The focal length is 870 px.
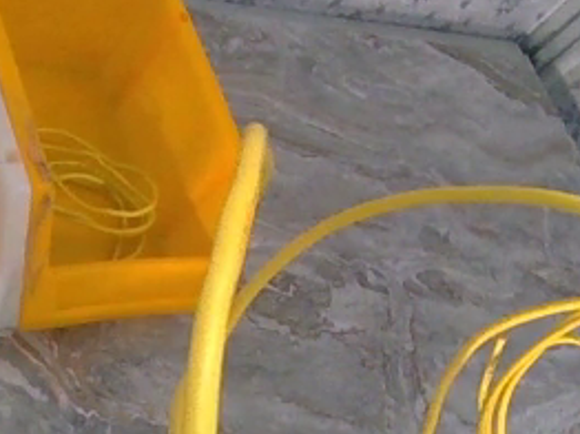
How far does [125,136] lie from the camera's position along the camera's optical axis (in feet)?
1.631

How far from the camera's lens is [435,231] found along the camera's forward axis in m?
0.637

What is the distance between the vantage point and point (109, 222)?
45.1cm

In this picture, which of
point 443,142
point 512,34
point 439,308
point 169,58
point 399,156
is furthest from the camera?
point 512,34

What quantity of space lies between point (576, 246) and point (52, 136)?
454 mm

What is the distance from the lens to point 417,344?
1.842 feet

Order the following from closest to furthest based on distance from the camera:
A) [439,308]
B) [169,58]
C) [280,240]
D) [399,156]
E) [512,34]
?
1. [169,58]
2. [280,240]
3. [439,308]
4. [399,156]
5. [512,34]

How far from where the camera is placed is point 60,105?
484 mm

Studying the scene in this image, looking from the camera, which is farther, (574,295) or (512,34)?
(512,34)

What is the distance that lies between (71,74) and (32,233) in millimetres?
170

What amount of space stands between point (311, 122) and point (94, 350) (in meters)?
0.263

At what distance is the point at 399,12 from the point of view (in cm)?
77.9

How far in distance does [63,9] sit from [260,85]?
17.9 centimetres

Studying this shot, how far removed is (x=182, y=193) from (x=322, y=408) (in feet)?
0.470

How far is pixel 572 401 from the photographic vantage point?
0.624 m

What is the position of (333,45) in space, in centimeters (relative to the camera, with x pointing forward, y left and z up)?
(68.6, -3.0, 12.7)

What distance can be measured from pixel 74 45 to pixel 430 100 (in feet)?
1.088

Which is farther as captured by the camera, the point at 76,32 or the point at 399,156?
the point at 399,156

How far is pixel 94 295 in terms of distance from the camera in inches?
15.34

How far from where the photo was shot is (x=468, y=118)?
29.35 inches

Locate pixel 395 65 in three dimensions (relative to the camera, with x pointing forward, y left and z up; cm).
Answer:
(72.2, -8.1, 11.7)

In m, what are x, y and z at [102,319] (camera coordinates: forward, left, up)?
(0.401, 0.088, -0.048)

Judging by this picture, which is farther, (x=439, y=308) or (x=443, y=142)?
(x=443, y=142)
